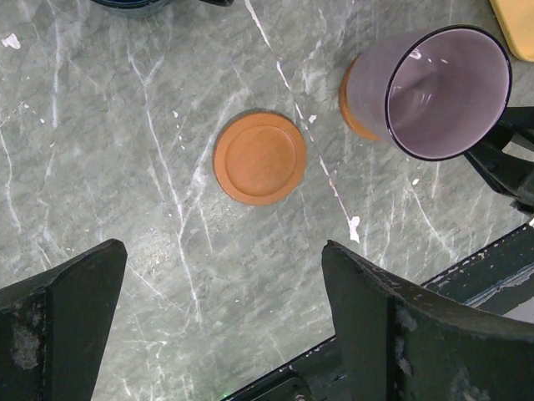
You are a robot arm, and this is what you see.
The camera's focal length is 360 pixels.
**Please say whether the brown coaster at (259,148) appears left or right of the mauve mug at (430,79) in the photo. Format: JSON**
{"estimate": "left"}

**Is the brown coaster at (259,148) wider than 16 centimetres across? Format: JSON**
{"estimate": false}

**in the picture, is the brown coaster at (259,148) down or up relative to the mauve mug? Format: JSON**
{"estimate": "down"}

